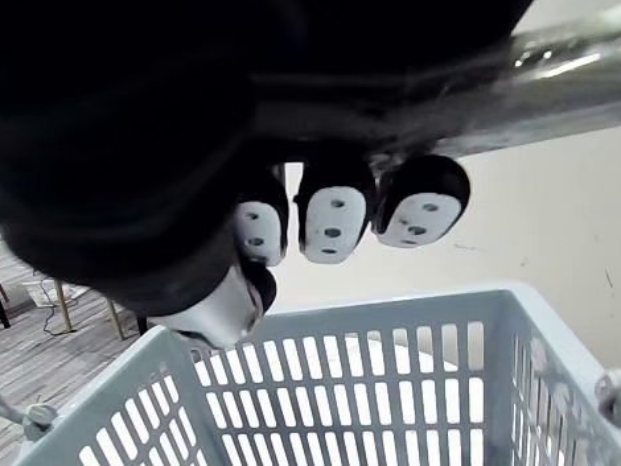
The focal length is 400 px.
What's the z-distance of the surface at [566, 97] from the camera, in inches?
3.2
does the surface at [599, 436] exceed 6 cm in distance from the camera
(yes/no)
Yes
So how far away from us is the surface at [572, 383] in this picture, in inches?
6.1
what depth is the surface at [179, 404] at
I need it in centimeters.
28.6
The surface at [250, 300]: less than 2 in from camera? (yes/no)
No
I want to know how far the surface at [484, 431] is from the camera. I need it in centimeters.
27.6
